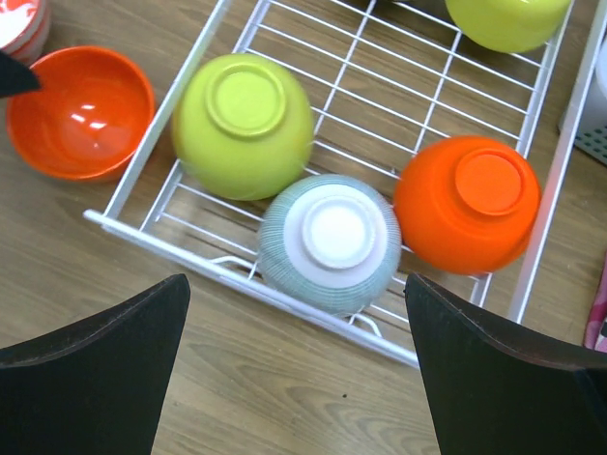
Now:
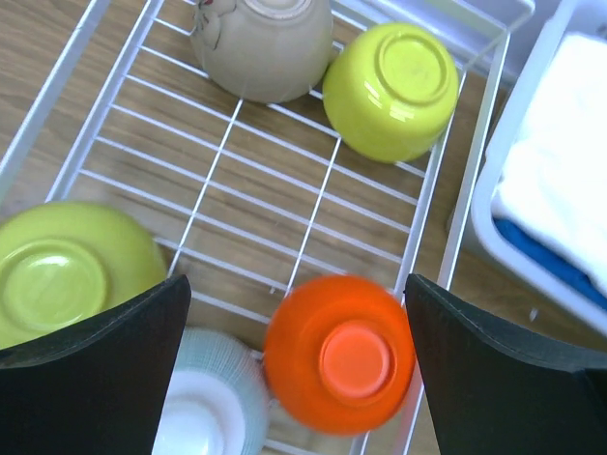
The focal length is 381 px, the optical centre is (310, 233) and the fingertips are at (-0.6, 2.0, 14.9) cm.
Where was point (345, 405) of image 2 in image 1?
[485, 214]
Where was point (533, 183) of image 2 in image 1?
out of view
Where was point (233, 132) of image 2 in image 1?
[367, 24]
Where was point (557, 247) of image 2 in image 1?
out of view
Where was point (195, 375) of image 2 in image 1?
[346, 188]
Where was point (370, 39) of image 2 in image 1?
out of view
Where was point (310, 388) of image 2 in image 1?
[446, 209]
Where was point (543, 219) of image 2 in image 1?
out of view
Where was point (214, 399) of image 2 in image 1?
[363, 205]
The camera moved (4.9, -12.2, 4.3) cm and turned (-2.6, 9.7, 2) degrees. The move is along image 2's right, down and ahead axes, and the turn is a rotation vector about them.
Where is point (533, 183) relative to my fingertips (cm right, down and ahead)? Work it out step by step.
In image 1: out of view, so can't triangulate
Depth by eye ≈ 27.6 cm
Right of the camera ≈ 16.3 cm
Down from the camera ≈ -3.7 cm
Offset = (right, down, depth) − fingertips = (16.3, -3.7, 27.6) − (-0.6, 2.0, 14.9) = (16.9, -5.7, 12.7) cm
Would the fingertips close on that exact spot? no
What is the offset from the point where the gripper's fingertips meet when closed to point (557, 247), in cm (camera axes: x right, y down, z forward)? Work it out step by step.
In image 1: out of view, so can't triangulate
Depth by eye ≈ 26.8 cm
Right of the camera ≈ 17.6 cm
Down from the camera ≈ 1.0 cm
Offset = (right, down, depth) − fingertips = (17.6, 1.0, 26.8) − (-0.6, 2.0, 14.9) = (18.2, -1.0, 11.9) cm
Would the fingertips close on that exact spot? no
